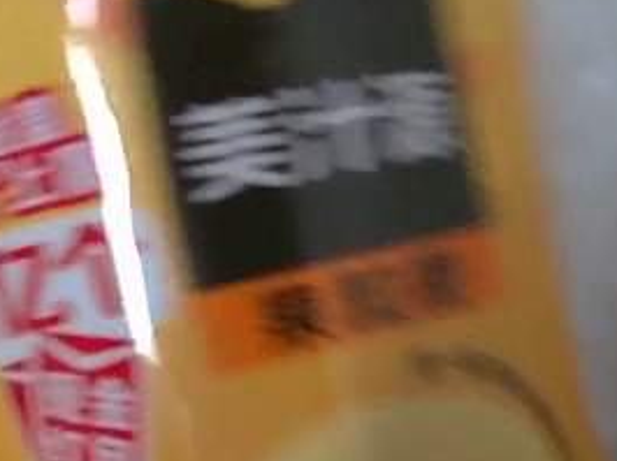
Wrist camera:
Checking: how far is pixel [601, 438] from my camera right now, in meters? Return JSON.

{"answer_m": 0.137}

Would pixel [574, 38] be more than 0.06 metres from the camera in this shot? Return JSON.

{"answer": true}

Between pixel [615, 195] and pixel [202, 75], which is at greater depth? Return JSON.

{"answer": "pixel [615, 195]"}

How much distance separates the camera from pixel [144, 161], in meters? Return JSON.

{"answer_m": 0.065}

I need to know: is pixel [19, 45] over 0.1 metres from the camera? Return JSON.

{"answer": false}

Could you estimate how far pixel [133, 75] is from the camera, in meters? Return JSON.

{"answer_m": 0.065}

